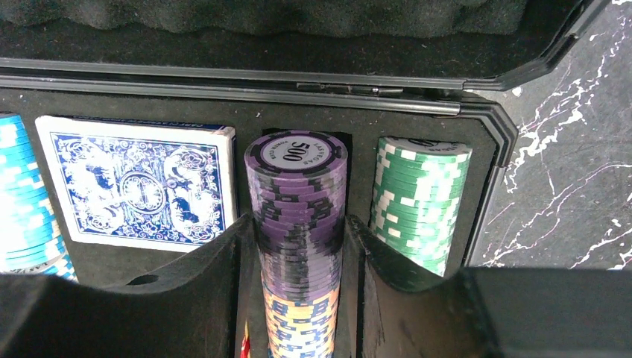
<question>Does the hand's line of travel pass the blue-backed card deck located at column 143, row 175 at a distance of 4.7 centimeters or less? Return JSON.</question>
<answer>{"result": false}</answer>
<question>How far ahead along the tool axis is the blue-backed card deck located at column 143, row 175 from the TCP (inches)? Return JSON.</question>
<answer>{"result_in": 0.6}</answer>
